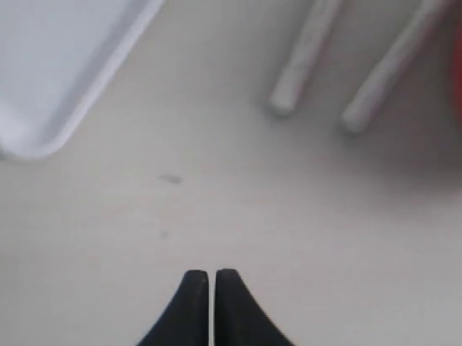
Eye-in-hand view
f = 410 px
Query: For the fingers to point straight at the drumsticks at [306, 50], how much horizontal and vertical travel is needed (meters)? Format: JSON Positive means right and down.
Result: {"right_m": 0.052, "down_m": -0.064}
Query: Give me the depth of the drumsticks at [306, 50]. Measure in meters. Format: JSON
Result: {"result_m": 0.222}
